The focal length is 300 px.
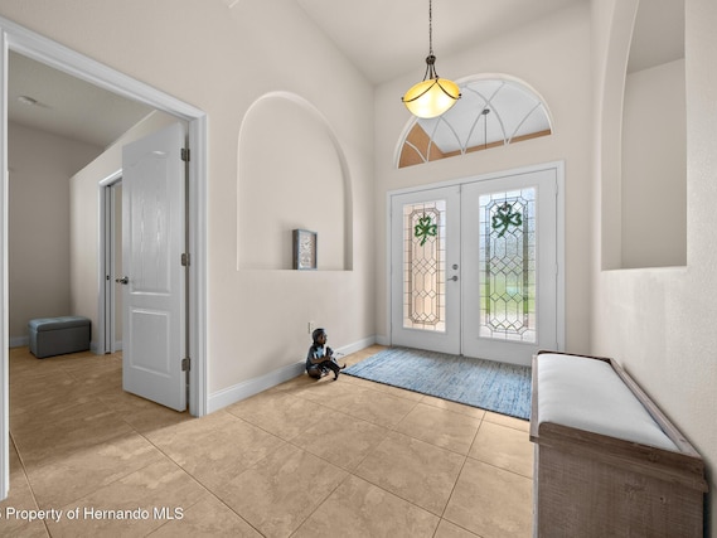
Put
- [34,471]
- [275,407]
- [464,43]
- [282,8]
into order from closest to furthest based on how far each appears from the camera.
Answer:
[34,471]
[275,407]
[282,8]
[464,43]

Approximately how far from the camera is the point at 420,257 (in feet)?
12.5

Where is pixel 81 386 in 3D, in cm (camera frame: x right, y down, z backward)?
(-249, 105, -266)

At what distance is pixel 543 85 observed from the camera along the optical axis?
3.05 metres

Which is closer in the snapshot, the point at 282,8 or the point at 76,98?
the point at 282,8

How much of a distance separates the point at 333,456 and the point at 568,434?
119cm

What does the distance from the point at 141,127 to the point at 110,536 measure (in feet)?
11.1

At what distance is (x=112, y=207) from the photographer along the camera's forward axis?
12.5ft

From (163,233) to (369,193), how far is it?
257cm

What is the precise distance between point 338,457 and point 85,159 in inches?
244

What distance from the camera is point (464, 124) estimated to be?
11.5 ft

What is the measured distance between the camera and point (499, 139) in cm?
331

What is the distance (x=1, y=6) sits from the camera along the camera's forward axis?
4.40 feet

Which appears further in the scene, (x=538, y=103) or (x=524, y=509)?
(x=538, y=103)

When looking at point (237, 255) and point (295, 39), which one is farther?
point (295, 39)

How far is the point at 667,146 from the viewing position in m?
2.19

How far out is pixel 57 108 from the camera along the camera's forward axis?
3.90 meters

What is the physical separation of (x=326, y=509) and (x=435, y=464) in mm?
622

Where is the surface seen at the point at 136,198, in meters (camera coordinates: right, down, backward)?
(-1.82, -0.58, -2.43)

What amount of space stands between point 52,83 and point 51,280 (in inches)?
113

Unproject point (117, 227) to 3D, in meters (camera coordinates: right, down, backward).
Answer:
(-3.17, -0.55, -3.90)

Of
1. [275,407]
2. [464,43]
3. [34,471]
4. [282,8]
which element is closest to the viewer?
[34,471]

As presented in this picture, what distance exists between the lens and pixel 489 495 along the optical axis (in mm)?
1361
